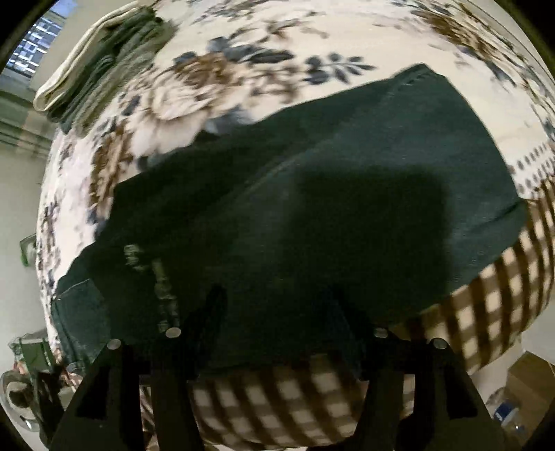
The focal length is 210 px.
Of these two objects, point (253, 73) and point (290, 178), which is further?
point (253, 73)

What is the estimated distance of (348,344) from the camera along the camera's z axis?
8.1 centimetres

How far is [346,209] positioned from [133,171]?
0.245 meters

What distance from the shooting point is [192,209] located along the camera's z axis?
15.0 cm

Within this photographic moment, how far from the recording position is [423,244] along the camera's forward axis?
0.358ft

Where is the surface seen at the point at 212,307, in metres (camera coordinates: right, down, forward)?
(-0.034, 0.040, 0.108)

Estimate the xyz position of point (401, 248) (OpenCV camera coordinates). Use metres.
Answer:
(0.077, 0.008, 0.113)

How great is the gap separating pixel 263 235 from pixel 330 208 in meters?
0.046

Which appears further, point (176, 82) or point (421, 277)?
point (176, 82)

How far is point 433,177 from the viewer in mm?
110

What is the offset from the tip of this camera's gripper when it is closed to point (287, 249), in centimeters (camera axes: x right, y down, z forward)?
(0.6, -2.7, 0.1)

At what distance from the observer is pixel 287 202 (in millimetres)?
136

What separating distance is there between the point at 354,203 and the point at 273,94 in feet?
0.428

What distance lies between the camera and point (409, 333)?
0.109 meters

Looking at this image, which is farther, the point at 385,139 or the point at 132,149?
the point at 132,149

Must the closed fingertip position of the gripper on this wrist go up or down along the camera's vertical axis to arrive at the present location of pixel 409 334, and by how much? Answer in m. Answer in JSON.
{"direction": "down", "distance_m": 0.030}

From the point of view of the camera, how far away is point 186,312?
139 mm

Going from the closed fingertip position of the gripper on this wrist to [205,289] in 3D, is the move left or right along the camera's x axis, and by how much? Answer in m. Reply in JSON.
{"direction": "left", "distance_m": 0.050}

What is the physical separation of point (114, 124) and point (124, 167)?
0.494 ft

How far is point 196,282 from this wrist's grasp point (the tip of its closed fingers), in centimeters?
5.8

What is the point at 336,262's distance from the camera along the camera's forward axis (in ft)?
0.402

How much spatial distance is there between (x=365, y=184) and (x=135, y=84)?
0.473 meters

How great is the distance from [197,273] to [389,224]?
0.132 meters

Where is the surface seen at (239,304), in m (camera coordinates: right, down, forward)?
(-0.023, 0.045, 0.131)

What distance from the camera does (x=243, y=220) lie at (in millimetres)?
141
